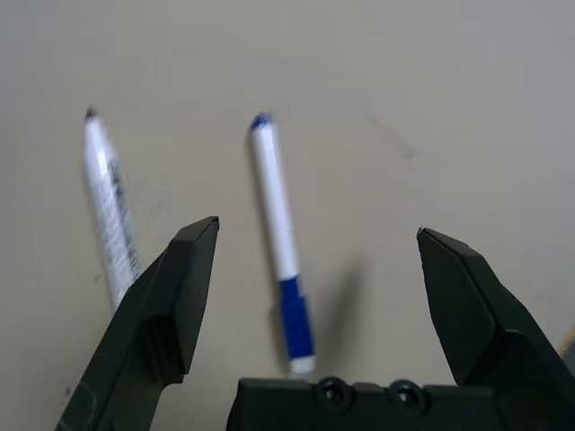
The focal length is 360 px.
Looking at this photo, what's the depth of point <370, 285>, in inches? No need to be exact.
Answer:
The depth is 7 in.
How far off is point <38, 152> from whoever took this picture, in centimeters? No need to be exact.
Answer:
Looks like 18 cm.
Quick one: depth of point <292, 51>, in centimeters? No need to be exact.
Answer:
The depth is 17 cm.
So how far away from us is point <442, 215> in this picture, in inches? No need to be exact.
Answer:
Roughly 6 in from the viewpoint.
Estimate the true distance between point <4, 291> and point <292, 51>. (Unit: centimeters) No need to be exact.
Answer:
Somewhere around 19 cm.
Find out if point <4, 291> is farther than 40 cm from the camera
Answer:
no
